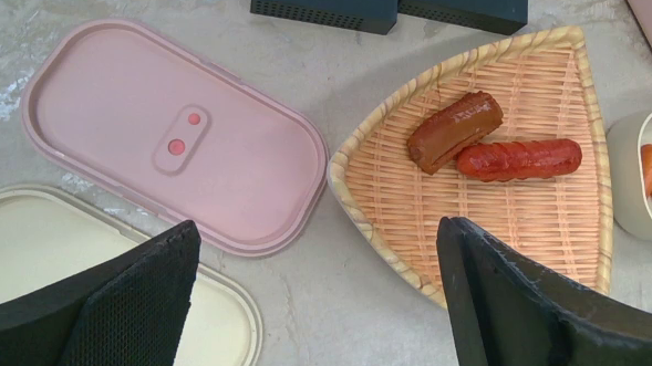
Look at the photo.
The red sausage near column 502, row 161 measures 25 mm across.
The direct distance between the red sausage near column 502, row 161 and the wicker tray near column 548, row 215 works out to 68 mm.
